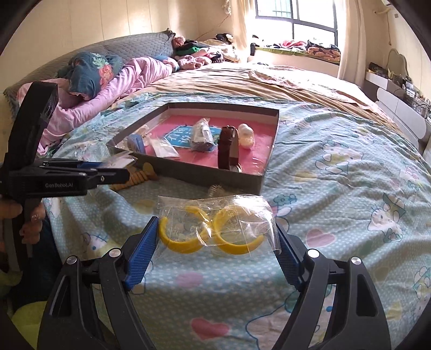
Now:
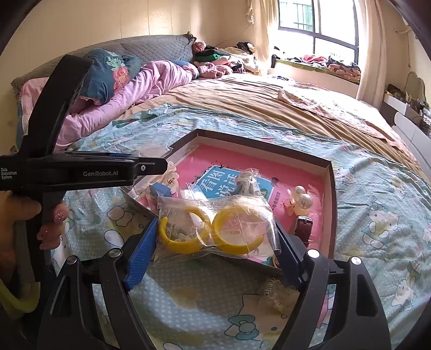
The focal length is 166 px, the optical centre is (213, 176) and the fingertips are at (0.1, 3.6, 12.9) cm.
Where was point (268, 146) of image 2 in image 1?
[226, 106]
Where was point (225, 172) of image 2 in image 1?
[187, 128]
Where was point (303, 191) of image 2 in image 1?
[246, 126]
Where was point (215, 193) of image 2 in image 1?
[178, 141]
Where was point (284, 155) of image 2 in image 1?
[239, 111]
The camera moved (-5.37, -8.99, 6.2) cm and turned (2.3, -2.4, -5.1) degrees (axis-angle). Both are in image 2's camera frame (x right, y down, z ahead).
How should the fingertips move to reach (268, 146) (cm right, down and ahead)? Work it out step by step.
Same point in image 1: (226, 106)
Lens distortion: too large to triangulate
Depth by eye ≈ 31.0 cm
Right of the camera ≈ 10.8 cm
Down from the camera ≈ -6.0 cm
From the fingertips = (right, down, depth) - fingertips = (10.8, -6.0, 31.0) - (0.1, 3.6, 12.9) = (10.7, -9.6, 18.1) cm
Would closing now pinch that exact spot? no
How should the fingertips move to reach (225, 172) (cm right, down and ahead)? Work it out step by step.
Same point in image 1: (187, 128)
Lens distortion: too large to triangulate
Depth by eye ≈ 29.9 cm
Right of the camera ≈ 2.0 cm
Down from the camera ≈ -0.8 cm
From the fingertips = (right, down, depth) - fingertips = (2.0, -0.8, 29.9) - (0.1, 3.6, 12.9) = (1.9, -4.4, 17.0) cm
Would closing now pinch that exact spot? no
